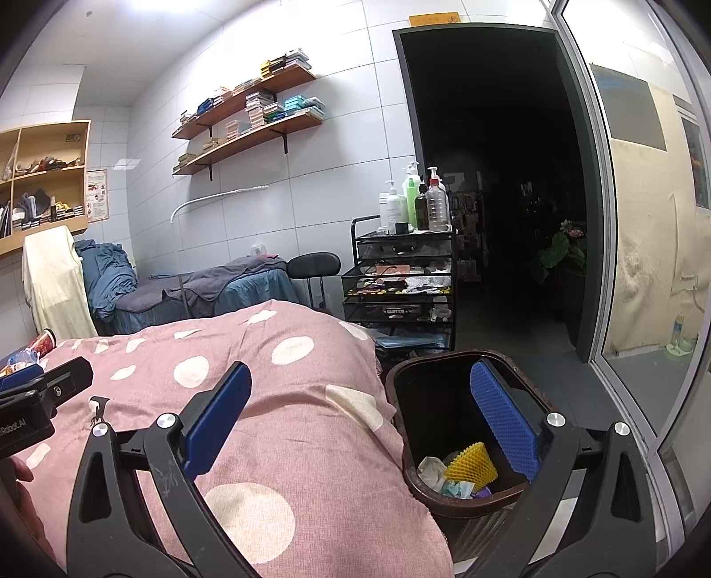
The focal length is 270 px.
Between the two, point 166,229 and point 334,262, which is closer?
point 334,262

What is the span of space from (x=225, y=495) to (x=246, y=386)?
0.424 feet

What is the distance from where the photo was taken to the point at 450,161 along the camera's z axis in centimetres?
289.4

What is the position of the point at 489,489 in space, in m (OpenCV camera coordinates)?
(0.240, 0.376, 0.363)

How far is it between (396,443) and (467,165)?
3.275m

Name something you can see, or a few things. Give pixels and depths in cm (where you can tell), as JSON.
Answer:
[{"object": "dark trash bin", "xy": [449, 400], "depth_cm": 45.9}, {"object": "dark doorway", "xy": [489, 177], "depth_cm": 280.6}, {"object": "black wire cart", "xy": [400, 284]}, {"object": "yellow foam net", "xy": [470, 463]}]

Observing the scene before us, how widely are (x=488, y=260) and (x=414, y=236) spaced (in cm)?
273.7

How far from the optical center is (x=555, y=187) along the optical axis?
7.671ft

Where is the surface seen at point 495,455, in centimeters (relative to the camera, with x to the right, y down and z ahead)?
(24.9, 31.0, 39.3)

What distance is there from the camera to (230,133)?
4.399 ft

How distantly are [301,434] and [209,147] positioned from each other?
6.037ft

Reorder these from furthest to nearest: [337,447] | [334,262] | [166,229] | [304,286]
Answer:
[166,229] > [304,286] > [334,262] > [337,447]

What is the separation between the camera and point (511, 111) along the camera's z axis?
7.491ft

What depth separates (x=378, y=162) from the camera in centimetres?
130.7

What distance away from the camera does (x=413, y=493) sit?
0.674 feet

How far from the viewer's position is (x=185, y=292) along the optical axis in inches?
39.47

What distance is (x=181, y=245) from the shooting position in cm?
196.3

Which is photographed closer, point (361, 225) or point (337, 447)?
point (337, 447)
